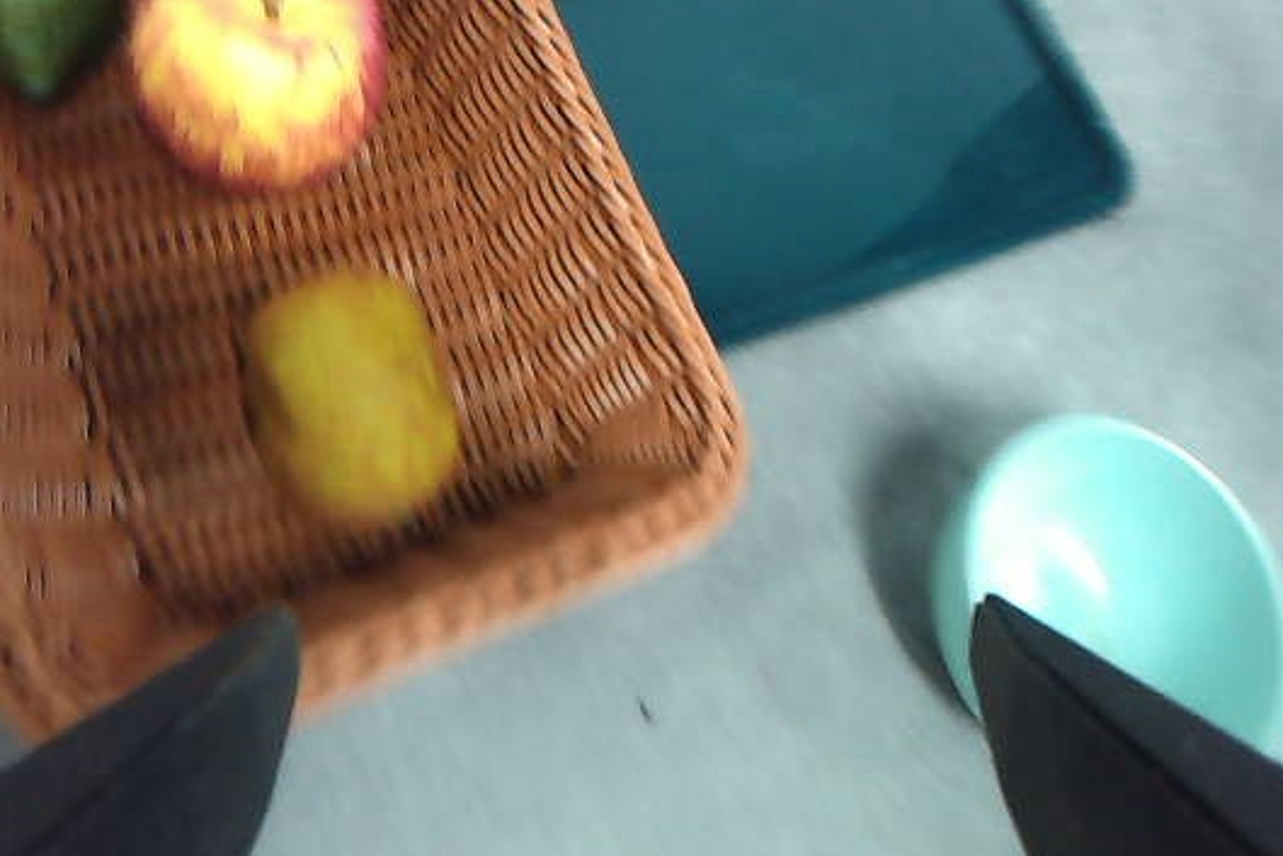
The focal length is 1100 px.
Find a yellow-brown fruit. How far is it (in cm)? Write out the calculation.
Position in the image: (348, 396)
Edges: (252, 436), (446, 371)
Span in the image = √((446 − 252)² + (436 − 371)²) = 205 px
Physical span ≈ 5.4 cm
Distance from the camera = focal length × physical span ÷ span in the image = 1100 × 5.4 ÷ 205 = 29.0 cm
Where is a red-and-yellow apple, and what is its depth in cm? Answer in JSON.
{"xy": [255, 44], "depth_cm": 29.1}
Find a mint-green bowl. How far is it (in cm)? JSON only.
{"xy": [1119, 563], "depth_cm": 40.8}
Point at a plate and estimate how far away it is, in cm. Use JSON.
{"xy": [830, 112], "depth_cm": 44.7}
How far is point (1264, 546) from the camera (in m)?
0.370
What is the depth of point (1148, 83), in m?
0.522
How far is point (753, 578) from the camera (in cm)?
36.8
